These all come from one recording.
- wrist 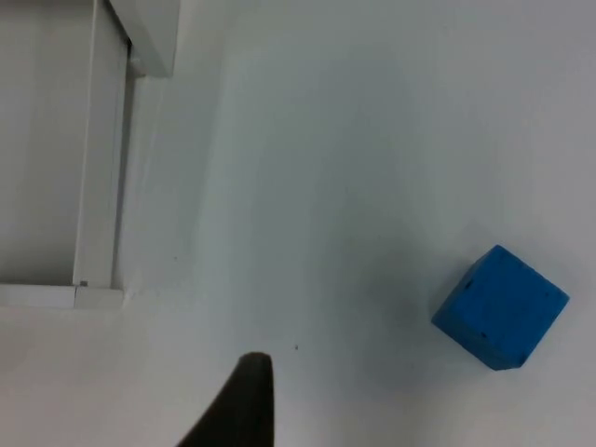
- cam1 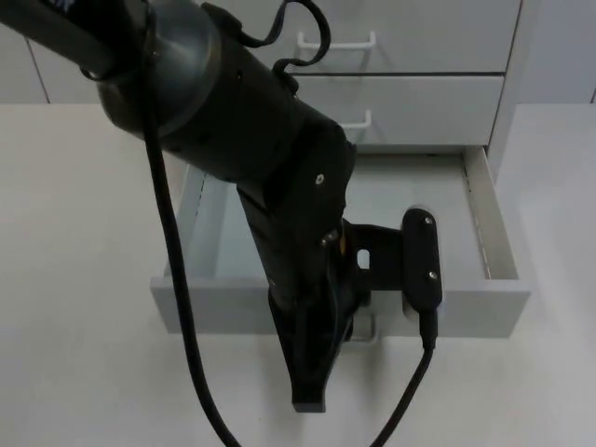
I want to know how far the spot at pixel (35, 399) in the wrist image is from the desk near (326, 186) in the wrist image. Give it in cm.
Approximately 22.9 cm.
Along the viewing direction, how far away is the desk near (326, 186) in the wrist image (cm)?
Approximately 38.7 cm.
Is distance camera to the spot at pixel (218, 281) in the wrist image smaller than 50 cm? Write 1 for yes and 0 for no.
1
